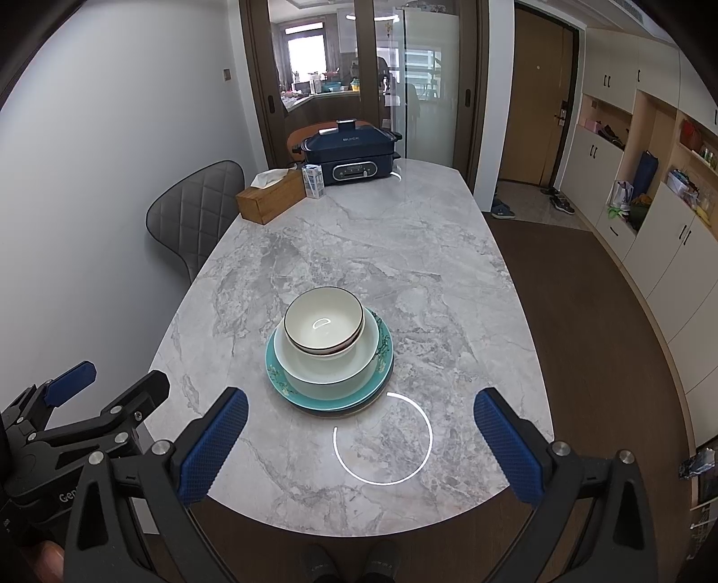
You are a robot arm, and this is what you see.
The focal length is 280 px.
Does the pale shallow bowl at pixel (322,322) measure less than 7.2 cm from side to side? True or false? false
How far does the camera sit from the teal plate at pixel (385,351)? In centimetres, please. The depth is 44.6 cm.
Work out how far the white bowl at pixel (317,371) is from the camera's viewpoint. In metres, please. Somewhere near 0.389 m.
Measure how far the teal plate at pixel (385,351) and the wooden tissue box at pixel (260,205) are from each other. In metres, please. They're about 0.598 m apart.
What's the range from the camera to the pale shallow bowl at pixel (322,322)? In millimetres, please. I'd estimate 414 mm.
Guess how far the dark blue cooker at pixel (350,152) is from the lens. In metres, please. I'd say 0.834 m.
